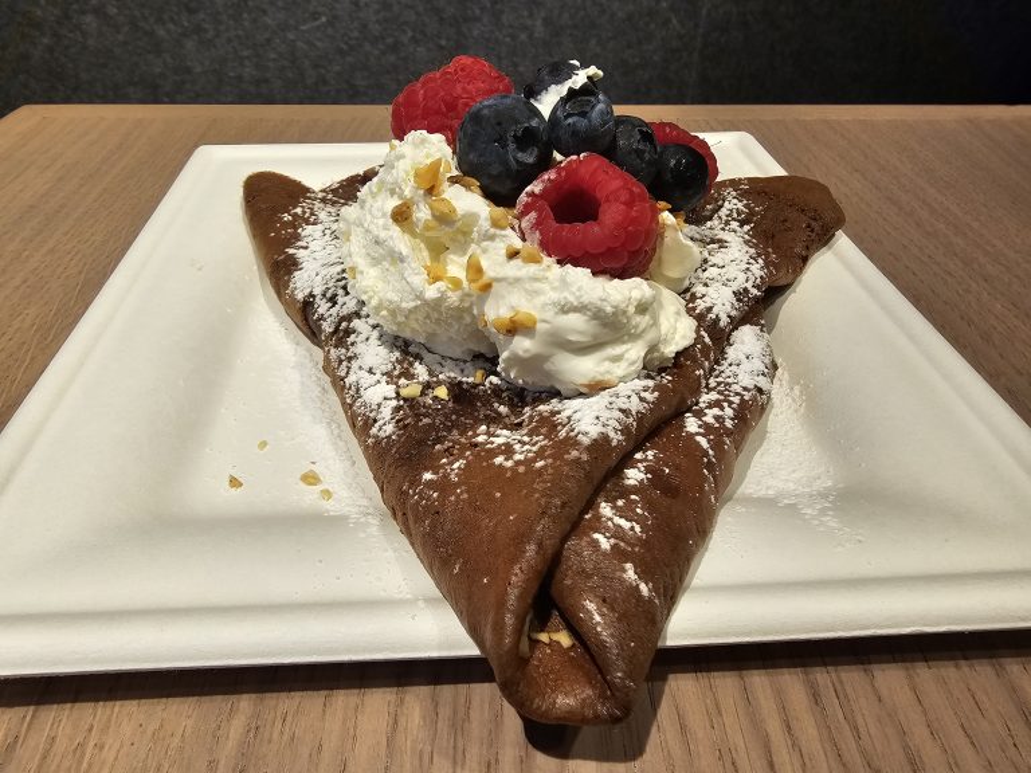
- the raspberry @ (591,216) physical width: 24 millimetres
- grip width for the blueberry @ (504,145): 17 millimetres
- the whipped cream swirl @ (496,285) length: 62 millimetres
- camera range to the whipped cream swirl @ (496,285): 179 millimetres
